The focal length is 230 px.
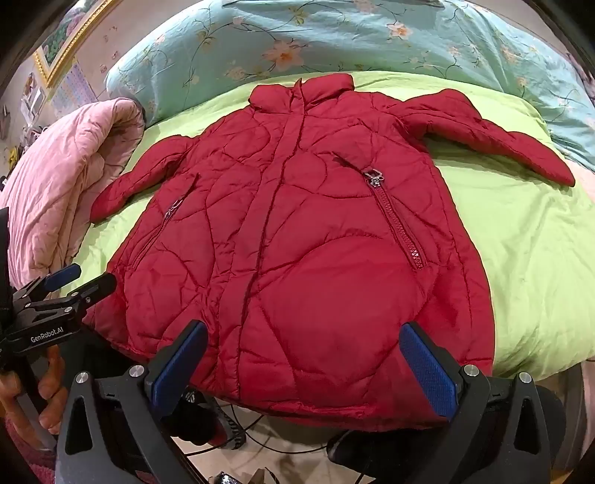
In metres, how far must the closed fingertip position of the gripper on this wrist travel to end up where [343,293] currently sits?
0.063

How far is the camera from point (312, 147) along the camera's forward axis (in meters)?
0.321

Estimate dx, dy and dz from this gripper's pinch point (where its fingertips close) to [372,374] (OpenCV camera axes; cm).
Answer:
(4.9, 4.9, 1.3)

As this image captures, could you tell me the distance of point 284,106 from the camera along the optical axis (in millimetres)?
432

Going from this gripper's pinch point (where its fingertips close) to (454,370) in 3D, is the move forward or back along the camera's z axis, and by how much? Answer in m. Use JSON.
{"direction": "back", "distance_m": 0.066}

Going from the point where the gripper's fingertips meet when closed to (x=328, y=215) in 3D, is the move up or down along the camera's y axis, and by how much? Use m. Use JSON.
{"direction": "up", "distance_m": 0.078}

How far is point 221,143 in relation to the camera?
396 millimetres

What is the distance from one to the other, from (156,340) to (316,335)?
201mm

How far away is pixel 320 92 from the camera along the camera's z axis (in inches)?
15.82

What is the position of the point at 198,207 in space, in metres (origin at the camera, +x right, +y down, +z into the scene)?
(-0.160, -0.072, 0.324)

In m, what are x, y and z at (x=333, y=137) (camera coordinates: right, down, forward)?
(0.046, -0.171, 0.305)

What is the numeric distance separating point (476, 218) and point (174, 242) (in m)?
0.408

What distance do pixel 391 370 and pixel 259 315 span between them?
0.127 m

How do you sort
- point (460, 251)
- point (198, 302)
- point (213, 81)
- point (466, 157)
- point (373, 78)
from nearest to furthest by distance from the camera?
1. point (460, 251)
2. point (198, 302)
3. point (466, 157)
4. point (373, 78)
5. point (213, 81)

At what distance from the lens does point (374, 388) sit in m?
0.138

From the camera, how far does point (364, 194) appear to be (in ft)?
0.811

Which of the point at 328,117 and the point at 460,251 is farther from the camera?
the point at 328,117

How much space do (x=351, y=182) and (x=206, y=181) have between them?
9.44 inches

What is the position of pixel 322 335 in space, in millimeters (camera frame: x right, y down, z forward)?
(16, 62, 169)

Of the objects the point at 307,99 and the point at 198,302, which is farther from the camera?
the point at 307,99

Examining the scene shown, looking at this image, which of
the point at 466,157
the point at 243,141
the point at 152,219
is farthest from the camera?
the point at 243,141

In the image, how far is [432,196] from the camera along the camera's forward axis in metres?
0.220

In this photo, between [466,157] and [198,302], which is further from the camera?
[466,157]

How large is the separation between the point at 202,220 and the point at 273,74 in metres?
0.481

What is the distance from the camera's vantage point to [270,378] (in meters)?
0.176

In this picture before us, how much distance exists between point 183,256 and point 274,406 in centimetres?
22.2

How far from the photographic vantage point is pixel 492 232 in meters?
0.203
